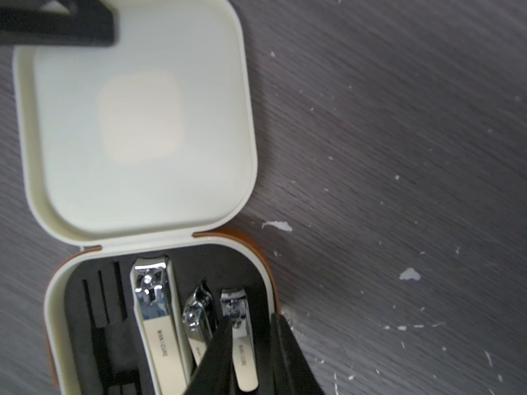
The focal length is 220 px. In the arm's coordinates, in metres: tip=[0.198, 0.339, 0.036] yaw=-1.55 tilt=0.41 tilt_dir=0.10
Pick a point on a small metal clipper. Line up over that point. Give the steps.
Small metal clipper: pixel (151, 277)
Where the gripper would land: (263, 314)
Offset right in the picture ~ -0.051 m
Offset up in the picture ~ 0.016 m
Picture right, in the arm's axes = (cos(yaw), sin(yaw)) = (cos(-1.55), sin(-1.55)) = (0.021, -1.000)
Picture up, in the arm's axes = (-sin(yaw), cos(yaw)) = (1.000, 0.021)
Move = offset right * picture right + offset up * picture up = -0.051 * (0.021, -1.000) + 0.016 * (1.000, 0.021) = (0.015, 0.051) m
Goal = tip + move = (0.198, 0.339) + (0.015, 0.051) = (0.213, 0.390) m
Distance to move = sqrt(0.015**2 + 0.051**2) = 0.053 m
Lined up before moving (within 0.02 m)? 0.053 >= 0.02, so no
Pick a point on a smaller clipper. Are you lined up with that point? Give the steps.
Smaller clipper: pixel (234, 302)
Where the gripper would land: (263, 314)
Offset right in the picture ~ -0.014 m
Offset up in the picture ~ 0.005 m
Picture right, in the arm's axes = (cos(yaw), sin(yaw)) = (cos(-1.55), sin(-1.55)) = (0.021, -1.000)
Picture up, in the arm's axes = (-sin(yaw), cos(yaw)) = (1.000, 0.021)
Move = offset right * picture right + offset up * picture up = -0.014 * (0.021, -1.000) + 0.005 * (1.000, 0.021) = (0.005, 0.014) m
Goal = tip + move = (0.198, 0.339) + (0.005, 0.014) = (0.203, 0.353) m
Distance to move = sqrt(0.005**2 + 0.014**2) = 0.015 m
Lined up (within 0.02 m)? 0.015 < 0.02, so yes
